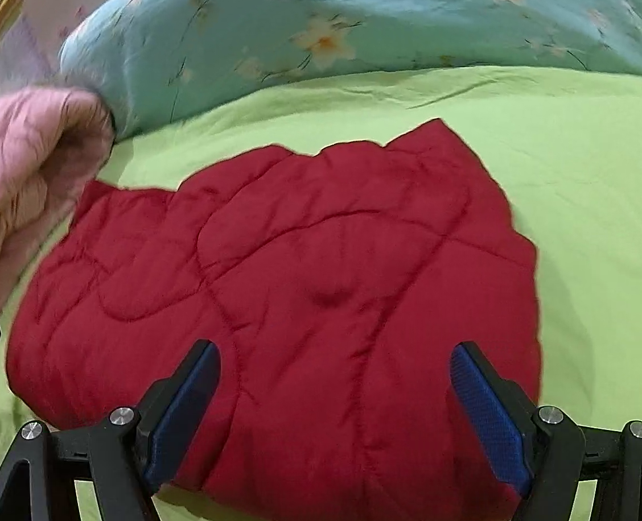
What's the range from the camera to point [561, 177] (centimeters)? 28.9 cm
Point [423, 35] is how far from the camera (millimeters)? 440 mm
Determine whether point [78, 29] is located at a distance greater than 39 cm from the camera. Yes
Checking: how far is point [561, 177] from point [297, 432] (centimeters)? 33.6 cm
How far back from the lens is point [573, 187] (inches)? 10.8 in
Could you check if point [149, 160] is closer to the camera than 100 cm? Yes
